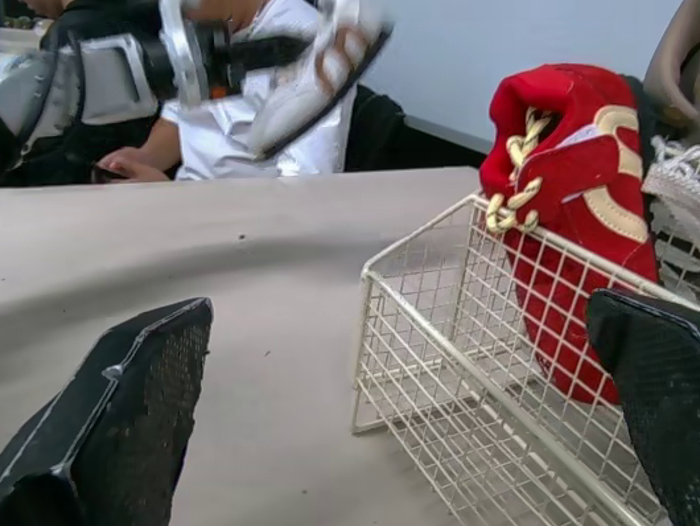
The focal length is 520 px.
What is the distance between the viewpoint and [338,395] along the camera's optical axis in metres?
0.34

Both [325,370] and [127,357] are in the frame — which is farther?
[325,370]

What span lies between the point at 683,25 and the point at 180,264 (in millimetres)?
400

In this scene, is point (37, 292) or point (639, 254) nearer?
point (639, 254)

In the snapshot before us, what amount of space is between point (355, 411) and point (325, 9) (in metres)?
0.30

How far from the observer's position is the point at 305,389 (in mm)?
337

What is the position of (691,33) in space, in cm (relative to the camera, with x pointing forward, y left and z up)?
(23.7, -16.2, 10.9)

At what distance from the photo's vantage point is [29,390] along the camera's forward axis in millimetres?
307

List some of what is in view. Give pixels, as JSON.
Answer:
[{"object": "white shirt", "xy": [247, 115]}]

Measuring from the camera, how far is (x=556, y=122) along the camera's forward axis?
0.24 m

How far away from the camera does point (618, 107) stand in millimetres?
226

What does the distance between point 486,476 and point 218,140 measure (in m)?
0.88

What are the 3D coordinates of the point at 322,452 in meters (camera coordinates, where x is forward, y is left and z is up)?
(0.292, 0.015, -0.107)

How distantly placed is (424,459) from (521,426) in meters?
0.14

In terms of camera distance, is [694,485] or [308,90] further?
[308,90]

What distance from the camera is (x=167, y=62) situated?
0.39m

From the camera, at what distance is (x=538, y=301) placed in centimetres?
24.2

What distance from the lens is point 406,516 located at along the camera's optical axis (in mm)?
262
